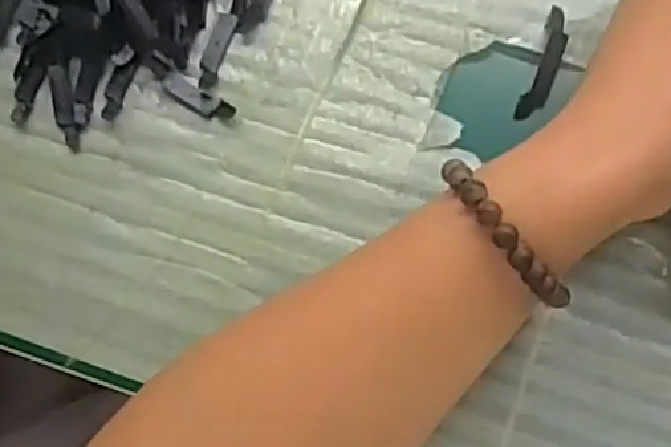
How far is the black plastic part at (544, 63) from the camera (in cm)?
31.2
